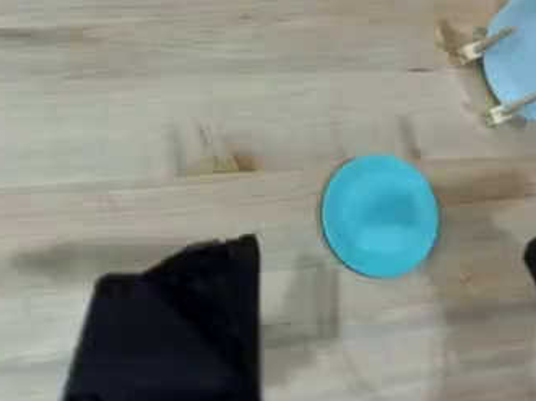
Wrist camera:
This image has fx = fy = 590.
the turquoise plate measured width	0.068 meters
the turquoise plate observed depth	0.327 meters
